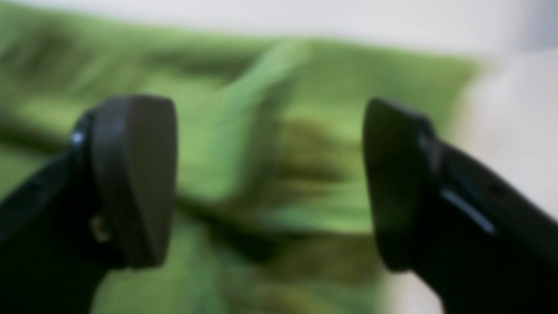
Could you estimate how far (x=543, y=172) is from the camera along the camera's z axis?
19.0 cm

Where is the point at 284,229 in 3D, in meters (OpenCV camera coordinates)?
(0.002, 0.029, 0.159)

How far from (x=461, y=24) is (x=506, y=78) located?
3.4 centimetres

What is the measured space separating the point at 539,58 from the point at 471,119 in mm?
53

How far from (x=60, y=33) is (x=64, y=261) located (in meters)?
0.125

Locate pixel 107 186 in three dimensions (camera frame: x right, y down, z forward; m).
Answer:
(-0.033, 0.006, 0.078)

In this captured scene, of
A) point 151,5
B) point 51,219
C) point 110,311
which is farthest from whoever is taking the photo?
point 151,5

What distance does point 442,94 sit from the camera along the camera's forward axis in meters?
0.190

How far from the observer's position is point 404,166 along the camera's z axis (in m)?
0.088

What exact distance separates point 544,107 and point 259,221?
0.149m

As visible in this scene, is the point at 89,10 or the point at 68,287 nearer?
the point at 68,287

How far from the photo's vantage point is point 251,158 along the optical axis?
6.24 inches

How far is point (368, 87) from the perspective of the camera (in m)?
0.181

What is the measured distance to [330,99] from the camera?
0.563 feet

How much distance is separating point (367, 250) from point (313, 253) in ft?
0.076

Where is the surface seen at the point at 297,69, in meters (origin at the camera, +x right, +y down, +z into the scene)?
(0.008, -0.036, 0.169)

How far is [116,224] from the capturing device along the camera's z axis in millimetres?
82

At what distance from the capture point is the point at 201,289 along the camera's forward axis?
153 mm

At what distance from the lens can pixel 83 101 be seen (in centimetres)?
16.2

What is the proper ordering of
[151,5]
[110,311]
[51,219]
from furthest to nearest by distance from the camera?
[151,5]
[110,311]
[51,219]

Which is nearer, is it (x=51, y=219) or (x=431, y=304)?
(x=51, y=219)

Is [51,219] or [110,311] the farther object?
[110,311]

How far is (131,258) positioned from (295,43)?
12.2 centimetres
